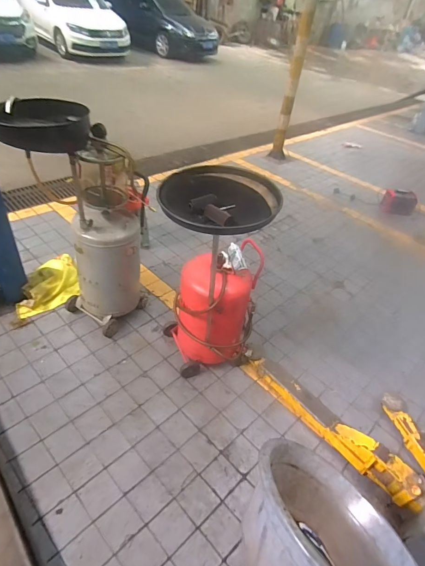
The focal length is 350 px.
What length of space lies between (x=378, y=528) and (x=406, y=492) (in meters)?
0.74

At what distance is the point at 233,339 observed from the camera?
1.96 meters

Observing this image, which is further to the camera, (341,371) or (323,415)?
(341,371)

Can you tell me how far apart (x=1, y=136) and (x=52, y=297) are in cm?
116.2

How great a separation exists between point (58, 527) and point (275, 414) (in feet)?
3.71

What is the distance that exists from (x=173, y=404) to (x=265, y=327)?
89.7cm

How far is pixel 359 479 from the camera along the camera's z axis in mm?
1657

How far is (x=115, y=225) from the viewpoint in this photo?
1872 mm

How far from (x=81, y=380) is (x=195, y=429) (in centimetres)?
68.2

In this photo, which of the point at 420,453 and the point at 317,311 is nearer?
the point at 420,453

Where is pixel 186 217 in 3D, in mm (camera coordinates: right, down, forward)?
(-99, -251, 1330)

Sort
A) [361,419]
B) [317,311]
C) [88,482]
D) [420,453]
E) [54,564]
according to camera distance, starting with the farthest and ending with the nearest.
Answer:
[317,311], [361,419], [420,453], [88,482], [54,564]

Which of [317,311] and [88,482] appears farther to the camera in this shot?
[317,311]

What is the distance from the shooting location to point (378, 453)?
1.58 metres

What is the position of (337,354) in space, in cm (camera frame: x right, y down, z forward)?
(83.7, 47.8, 233.4)

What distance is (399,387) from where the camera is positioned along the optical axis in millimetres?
2094

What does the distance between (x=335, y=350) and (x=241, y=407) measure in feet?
2.77

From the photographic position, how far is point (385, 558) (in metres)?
0.81

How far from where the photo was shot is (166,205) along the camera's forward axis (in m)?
1.27

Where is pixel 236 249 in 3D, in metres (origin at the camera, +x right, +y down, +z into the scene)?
(0.118, -0.166, 1.755)

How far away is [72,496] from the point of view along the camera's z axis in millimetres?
1459

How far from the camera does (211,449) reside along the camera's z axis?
5.505 ft

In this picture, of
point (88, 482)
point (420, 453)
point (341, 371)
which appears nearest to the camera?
point (88, 482)
